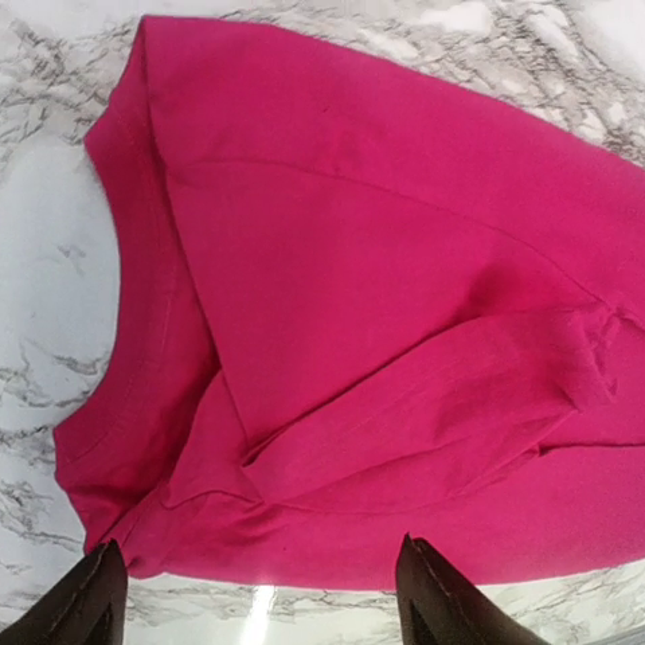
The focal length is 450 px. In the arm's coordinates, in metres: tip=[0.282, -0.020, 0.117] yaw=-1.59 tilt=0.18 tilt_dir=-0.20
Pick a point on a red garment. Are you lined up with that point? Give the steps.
Red garment: pixel (390, 288)
Going straight down, the gripper lands at: (253, 396)
Error right in the picture ~ 0.059 m
Error up in the picture ~ 0.045 m
Picture right, in the arm's axes = (cos(yaw), sin(yaw)) = (cos(-1.59), sin(-1.59)) = (-0.019, -1.000)
Picture up, in the arm's axes = (-sin(yaw), cos(yaw)) = (1.000, -0.019)
Move = error right * picture right + error up * picture up = 0.059 * (-0.019, -1.000) + 0.045 * (1.000, -0.019) = (0.044, -0.060) m
New position = tip + move = (0.282, -0.020) + (0.044, -0.060) = (0.326, -0.080) m
Distance to move = sqrt(0.044**2 + (-0.060)**2) = 0.074 m
Lined up (within 0.02 m)? 0.074 >= 0.02, so no
